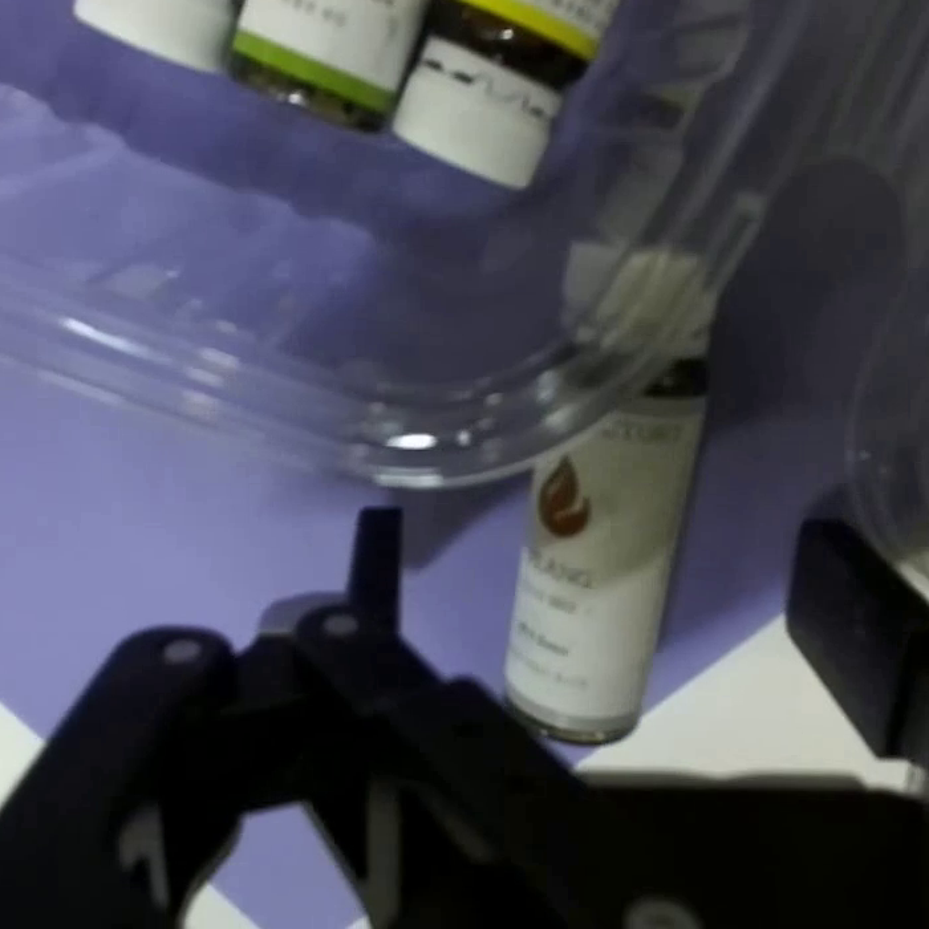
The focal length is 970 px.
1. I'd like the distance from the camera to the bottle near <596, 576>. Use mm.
approx. 160 mm
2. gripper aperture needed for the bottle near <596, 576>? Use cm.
approx. 2.5 cm
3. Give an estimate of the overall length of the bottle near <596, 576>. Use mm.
approx. 59 mm
